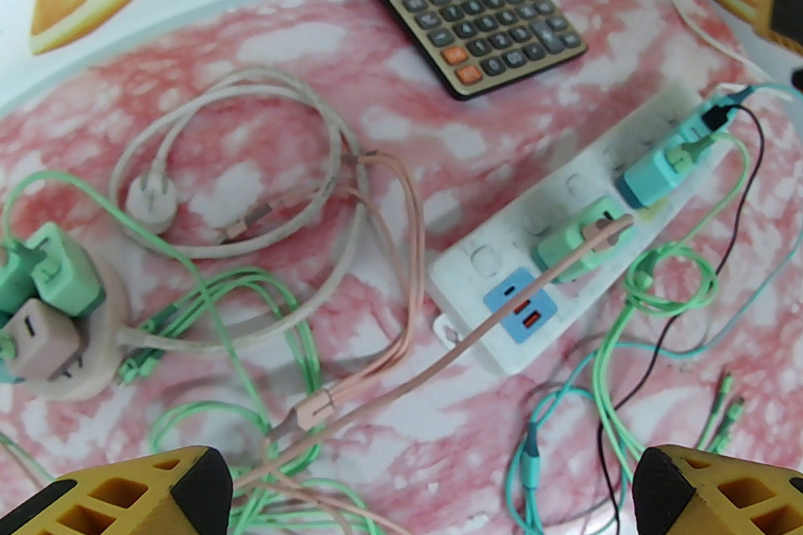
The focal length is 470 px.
On which side of the gripper's jaws does the socket near 477,261 appear in the photo, left or right? -> right
To keep away from the green plug near 578,235, should the gripper head left or head right? -> left
In the picture, would the blue plug near 649,178 be moved right or left to get to the socket near 477,261? -> left
Which direction on screen, down or up, brings the socket near 477,261 to the blue plug near 649,178? -> up
